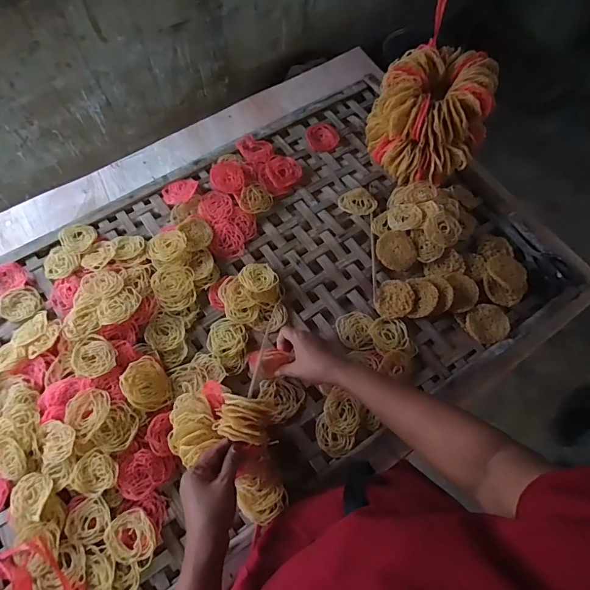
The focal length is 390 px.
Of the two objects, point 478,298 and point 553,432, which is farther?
point 553,432

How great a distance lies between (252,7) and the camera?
119.7 centimetres

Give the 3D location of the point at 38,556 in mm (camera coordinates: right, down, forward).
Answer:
(-349, 356, 534)

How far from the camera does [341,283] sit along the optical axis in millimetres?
708

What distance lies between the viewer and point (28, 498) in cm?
55.1

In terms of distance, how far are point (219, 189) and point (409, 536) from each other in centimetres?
63.0

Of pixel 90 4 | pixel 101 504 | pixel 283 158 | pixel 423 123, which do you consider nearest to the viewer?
pixel 101 504

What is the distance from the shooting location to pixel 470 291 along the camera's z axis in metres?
0.669

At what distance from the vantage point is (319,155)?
0.810 meters

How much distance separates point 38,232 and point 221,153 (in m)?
0.374

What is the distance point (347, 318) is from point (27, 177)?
112.1cm

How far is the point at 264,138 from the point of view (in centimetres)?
80.8

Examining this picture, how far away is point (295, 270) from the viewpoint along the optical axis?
714 mm

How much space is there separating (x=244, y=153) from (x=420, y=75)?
0.349m

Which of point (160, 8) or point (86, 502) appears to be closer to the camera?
point (86, 502)

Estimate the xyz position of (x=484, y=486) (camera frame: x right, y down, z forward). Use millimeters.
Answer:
(199, 201, 414)

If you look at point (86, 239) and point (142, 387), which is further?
point (86, 239)

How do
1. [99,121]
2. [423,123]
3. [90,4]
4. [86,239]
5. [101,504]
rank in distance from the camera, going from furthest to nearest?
[99,121] → [90,4] → [86,239] → [423,123] → [101,504]

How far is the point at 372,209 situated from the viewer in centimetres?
75.2

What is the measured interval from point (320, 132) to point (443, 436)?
635mm

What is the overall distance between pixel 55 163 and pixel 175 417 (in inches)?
41.57

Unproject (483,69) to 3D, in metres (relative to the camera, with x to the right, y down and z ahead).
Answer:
(0.291, -0.350, 0.609)

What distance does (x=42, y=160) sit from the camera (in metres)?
1.188
